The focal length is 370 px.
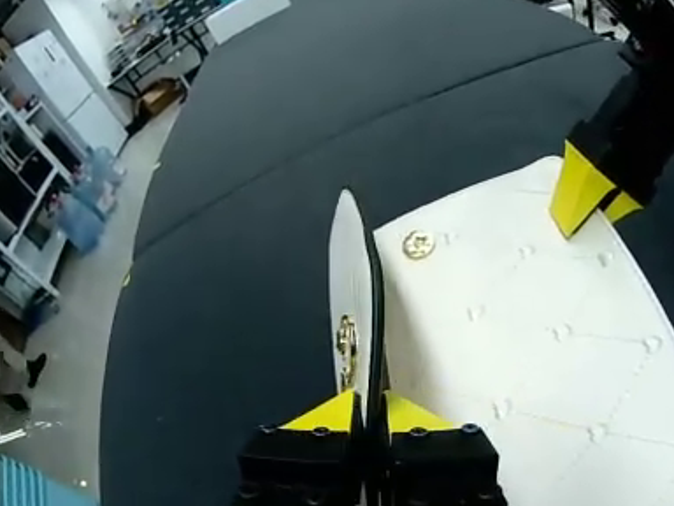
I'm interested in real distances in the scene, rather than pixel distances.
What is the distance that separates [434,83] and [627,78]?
300 mm

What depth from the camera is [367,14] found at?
678 mm

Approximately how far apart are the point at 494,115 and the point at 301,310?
0.820ft

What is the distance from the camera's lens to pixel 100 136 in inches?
150.19

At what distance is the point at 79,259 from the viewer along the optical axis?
8.929 ft

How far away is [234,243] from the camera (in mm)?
356

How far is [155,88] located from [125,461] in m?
5.394

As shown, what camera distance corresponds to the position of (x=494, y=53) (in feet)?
1.266

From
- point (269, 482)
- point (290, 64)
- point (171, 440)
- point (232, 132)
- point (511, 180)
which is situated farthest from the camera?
point (290, 64)

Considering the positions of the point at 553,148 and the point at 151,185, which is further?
the point at 151,185

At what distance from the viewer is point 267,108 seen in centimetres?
53.6

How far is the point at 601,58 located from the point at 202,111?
2.282 feet

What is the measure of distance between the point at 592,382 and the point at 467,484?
8.7 cm

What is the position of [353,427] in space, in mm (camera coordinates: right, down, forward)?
(4, 46, 91)

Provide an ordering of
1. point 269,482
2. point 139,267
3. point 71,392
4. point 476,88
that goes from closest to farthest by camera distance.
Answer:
point 269,482, point 476,88, point 139,267, point 71,392

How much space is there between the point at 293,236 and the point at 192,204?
0.651ft

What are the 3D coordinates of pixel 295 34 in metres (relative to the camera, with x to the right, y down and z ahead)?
(-0.110, -0.533, 0.795)

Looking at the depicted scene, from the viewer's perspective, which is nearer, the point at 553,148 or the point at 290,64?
the point at 553,148

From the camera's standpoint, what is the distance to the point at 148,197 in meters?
0.539

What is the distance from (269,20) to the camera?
1.111 metres

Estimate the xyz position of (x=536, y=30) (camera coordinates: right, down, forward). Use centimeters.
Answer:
(26.6, -31.2, 39.2)

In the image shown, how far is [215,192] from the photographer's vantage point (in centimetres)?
43.9

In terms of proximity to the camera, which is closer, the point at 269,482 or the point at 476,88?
the point at 269,482
